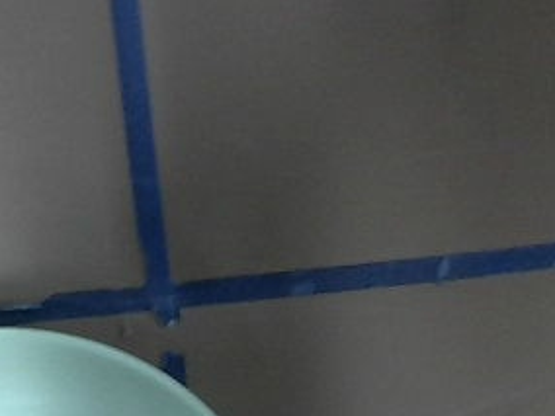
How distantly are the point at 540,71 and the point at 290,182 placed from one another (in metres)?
0.098

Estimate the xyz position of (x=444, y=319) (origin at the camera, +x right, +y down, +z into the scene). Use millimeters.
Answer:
(65, 44, 365)

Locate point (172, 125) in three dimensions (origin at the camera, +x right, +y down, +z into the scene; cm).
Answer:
(-3.8, -3.0, 33.5)

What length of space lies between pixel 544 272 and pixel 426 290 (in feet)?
0.150

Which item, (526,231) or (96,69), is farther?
(526,231)

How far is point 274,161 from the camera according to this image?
13.50 inches

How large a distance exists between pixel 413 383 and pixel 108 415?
0.122 meters

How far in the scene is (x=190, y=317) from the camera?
349 mm

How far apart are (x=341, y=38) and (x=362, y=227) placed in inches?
2.75

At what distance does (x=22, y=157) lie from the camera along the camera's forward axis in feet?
1.073

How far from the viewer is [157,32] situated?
32.8cm

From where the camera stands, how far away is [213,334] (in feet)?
1.153

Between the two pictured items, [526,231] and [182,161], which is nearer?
[182,161]

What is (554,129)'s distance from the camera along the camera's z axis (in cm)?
35.6

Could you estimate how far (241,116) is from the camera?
1.108 ft

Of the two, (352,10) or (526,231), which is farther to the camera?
(526,231)

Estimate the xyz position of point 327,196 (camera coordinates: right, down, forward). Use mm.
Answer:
(18, -4, 348)

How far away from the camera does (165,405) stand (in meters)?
0.342

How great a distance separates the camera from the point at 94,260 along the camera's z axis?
33.8 cm

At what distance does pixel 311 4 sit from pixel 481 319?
137mm

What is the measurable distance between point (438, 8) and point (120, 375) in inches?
6.93
